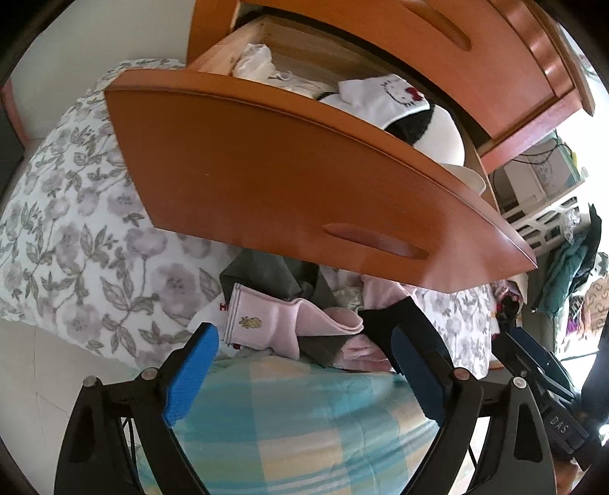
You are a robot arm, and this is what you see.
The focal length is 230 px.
Is the camera closer to the spot at pixel (171, 194) than to the spot at pixel (247, 304)? Yes
Of the spot at pixel (330, 212) and the spot at pixel (451, 176), which one is farther from the camera? spot at pixel (330, 212)
How far is the spot at pixel (330, 212) away from the spot at pixel (171, 194) (centimetres)? Round it. Leave out the unit. 10
Pick the nearer of the spot at pixel (247, 164) and the spot at pixel (160, 294). spot at pixel (247, 164)
How far from the camera would you say the spot at pixel (230, 266) is (centimetres)? Round it. Leave out the unit. 27
